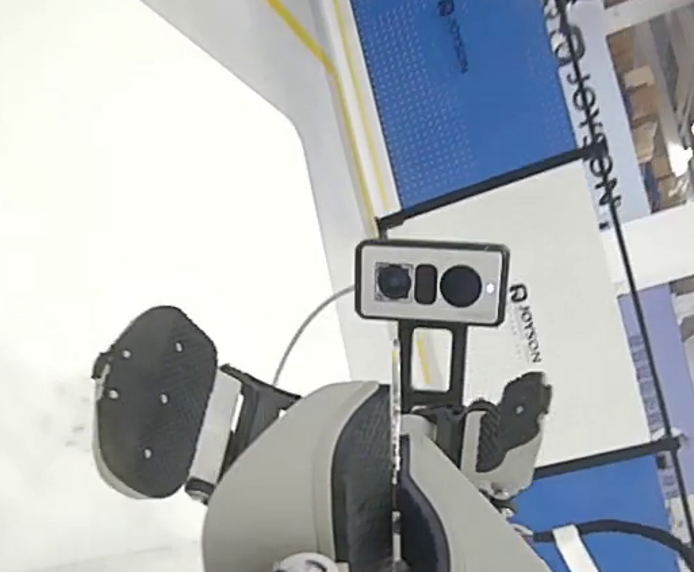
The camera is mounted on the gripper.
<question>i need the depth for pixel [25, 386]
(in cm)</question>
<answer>It's about 35.0cm away.</answer>
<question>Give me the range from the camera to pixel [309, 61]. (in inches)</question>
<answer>I'd estimate 129.0in.</answer>
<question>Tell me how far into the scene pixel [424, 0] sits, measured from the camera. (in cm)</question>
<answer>It's about 354.6cm away.</answer>
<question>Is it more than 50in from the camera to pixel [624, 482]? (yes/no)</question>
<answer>yes</answer>
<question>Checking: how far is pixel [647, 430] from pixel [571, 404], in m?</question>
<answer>My estimate is 0.379m.</answer>
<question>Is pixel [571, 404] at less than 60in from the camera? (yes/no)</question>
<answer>no</answer>
